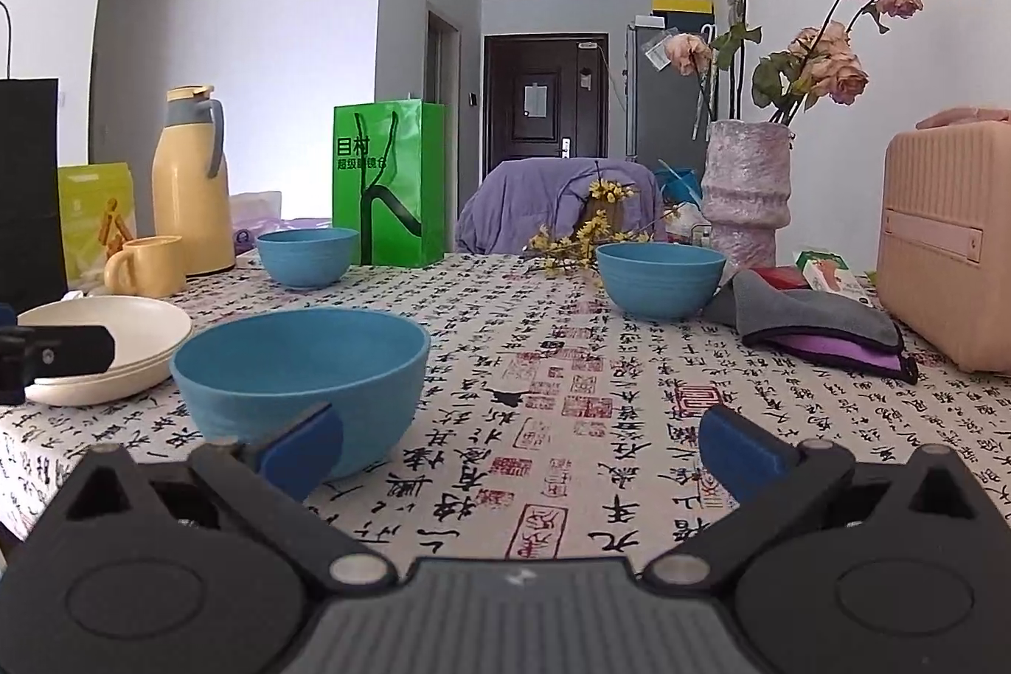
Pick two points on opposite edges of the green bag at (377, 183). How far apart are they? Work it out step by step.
Actual size ≈ 19.3 cm
Opposite edges: (332, 183), (445, 183)
Size in the image = 445 - 332 = 113 px
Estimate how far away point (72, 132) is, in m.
2.185
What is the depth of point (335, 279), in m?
0.727
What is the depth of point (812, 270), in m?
0.625
